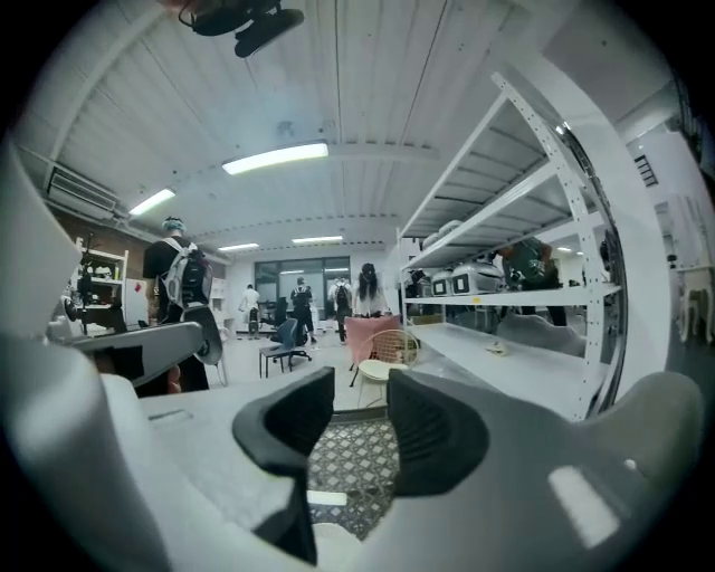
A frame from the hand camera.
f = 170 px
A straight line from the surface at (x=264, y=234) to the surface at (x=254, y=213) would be 2.6 feet long.
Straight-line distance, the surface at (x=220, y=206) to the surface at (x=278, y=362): 10.1 feet.
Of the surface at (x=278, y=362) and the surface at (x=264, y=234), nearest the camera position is the surface at (x=278, y=362).
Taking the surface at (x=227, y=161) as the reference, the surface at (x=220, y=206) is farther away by 4.0 feet.
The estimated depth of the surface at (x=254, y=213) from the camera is 9.9 feet.
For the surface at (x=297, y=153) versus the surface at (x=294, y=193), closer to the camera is the surface at (x=297, y=153).
